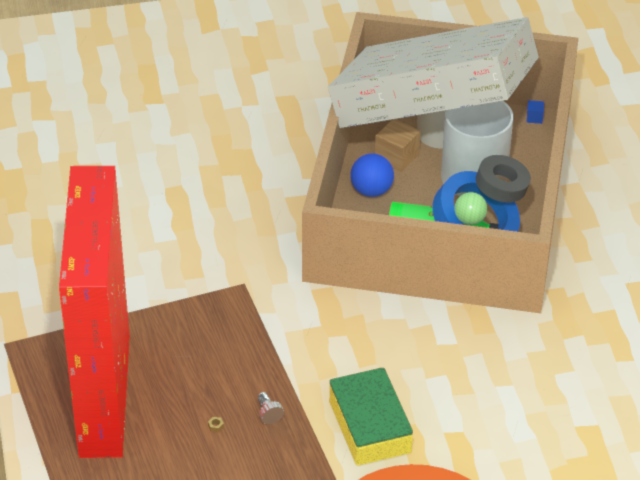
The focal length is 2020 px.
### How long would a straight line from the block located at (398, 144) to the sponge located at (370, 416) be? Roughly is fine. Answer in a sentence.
The distance of the block located at (398, 144) from the sponge located at (370, 416) is about 0.5m.

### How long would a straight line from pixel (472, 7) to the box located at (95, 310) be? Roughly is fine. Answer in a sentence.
The distance of pixel (472, 7) from the box located at (95, 310) is about 1.0m.

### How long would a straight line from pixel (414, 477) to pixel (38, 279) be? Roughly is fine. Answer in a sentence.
The distance of pixel (414, 477) from pixel (38, 279) is about 0.6m.

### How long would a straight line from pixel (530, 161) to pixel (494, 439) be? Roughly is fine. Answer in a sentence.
The distance of pixel (530, 161) from pixel (494, 439) is about 0.5m.

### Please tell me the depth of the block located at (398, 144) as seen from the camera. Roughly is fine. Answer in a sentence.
The depth of the block located at (398, 144) is 2.6m.

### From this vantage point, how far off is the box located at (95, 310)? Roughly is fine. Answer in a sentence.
From the lens, the box located at (95, 310) is about 2.2m away.

